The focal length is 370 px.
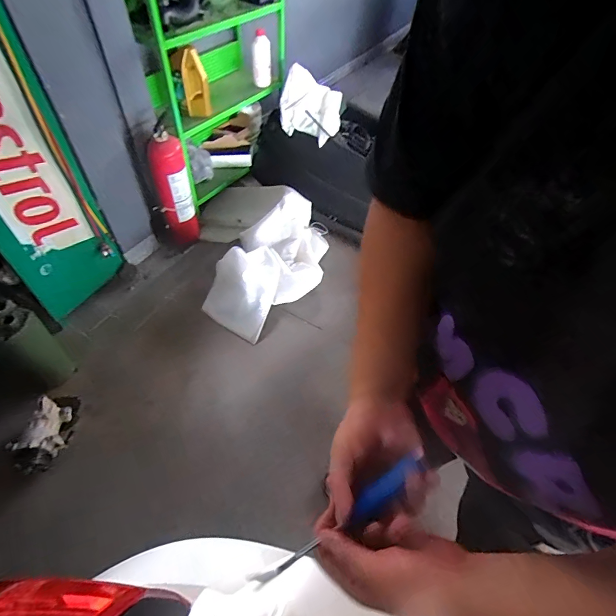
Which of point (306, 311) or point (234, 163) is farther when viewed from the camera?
point (234, 163)

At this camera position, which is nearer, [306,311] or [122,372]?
[122,372]

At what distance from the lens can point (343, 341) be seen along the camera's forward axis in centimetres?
167.6

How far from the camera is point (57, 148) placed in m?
1.305

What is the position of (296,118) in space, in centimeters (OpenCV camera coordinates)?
(-6.0, -100.5, 198.4)

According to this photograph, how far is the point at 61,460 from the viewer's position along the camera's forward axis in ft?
4.361

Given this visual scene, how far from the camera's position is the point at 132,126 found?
1.583 m

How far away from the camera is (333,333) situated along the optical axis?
5.553 feet

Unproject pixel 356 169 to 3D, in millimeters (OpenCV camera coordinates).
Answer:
(271, -770, 2085)

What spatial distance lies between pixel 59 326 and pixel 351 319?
1.227m

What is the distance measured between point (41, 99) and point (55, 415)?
1048 millimetres

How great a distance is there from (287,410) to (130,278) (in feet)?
3.137

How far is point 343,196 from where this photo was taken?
6.838 feet

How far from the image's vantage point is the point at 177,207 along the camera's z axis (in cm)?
175.7

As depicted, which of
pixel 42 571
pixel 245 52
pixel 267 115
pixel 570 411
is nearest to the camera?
pixel 570 411

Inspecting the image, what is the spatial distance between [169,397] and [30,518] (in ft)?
1.879

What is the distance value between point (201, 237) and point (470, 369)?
1.798 metres

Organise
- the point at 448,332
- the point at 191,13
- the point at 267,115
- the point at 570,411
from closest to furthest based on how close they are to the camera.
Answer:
the point at 570,411 < the point at 448,332 < the point at 191,13 < the point at 267,115

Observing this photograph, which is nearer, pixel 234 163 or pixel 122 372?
pixel 122 372

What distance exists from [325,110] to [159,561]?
207.4cm

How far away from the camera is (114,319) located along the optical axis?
164.1cm

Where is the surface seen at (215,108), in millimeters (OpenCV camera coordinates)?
(-471, -1013, 1900)

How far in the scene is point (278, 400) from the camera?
1536 millimetres
